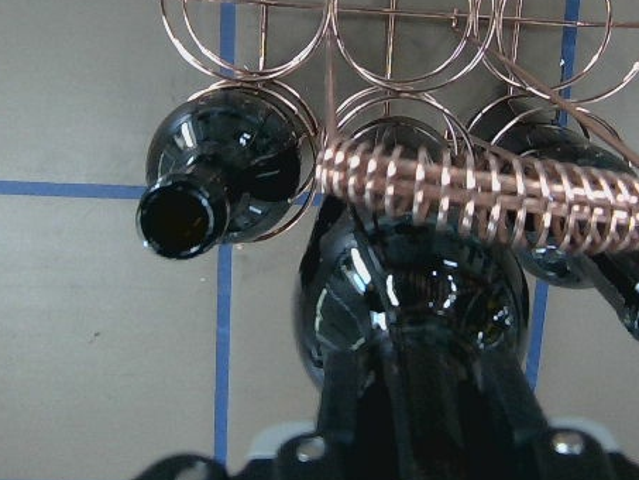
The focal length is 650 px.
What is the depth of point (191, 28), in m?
0.44
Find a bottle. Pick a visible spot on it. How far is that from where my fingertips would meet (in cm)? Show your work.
Where the fingertips would meet: pixel (420, 390), depth ~ 16.0 cm
Bottle: pixel (206, 209), depth ~ 20.7 cm
Ahead = object depth - fingertip depth = 20.7 - 16.0 = 4.7 cm
Right of the fingertips ~ -6.5 cm
Down from the fingertips ~ -4.0 cm
Distance = sqrt(ahead**2 + right**2 + down**2) = sqrt(4.7**2 + (-6.5)**2 + (-4.0)**2) = 9.0 cm
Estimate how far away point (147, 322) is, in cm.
48.0
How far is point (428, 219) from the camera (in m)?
0.15
